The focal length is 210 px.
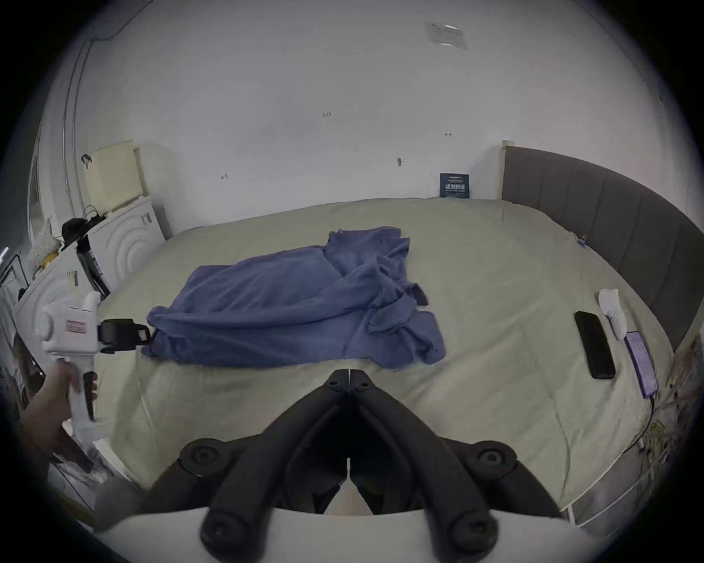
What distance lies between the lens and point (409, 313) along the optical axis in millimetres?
295

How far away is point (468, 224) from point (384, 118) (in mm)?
679

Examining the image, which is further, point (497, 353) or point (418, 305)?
point (418, 305)

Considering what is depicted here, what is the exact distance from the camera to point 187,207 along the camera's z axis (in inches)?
41.33

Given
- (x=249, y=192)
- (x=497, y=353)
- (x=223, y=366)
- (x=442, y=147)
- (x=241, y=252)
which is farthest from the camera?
(x=249, y=192)

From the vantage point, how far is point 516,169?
712mm

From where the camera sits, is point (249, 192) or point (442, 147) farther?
point (249, 192)

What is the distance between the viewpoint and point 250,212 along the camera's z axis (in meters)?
1.086

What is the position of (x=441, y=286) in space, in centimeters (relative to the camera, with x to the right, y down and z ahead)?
(16.5, 0.8, 36.5)

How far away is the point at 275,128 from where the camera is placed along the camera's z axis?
82.6 centimetres

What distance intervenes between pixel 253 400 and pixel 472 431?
26.5cm

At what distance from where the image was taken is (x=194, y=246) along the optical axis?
2.432 feet

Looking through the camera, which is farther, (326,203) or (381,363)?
(326,203)

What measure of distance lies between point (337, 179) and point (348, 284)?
0.841 metres

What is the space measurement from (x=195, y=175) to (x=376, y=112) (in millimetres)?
1101

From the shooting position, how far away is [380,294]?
32.7 centimetres

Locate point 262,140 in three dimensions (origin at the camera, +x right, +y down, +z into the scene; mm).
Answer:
(-465, -737, 856)

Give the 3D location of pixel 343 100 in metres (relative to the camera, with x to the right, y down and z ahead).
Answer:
(-0.041, -0.875, 0.753)

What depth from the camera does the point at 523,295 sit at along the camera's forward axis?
309 millimetres

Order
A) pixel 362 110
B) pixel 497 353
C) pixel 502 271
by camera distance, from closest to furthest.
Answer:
pixel 497 353, pixel 502 271, pixel 362 110

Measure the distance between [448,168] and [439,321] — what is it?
0.988m

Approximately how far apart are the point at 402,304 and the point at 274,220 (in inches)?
30.43

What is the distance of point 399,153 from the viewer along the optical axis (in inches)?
35.55
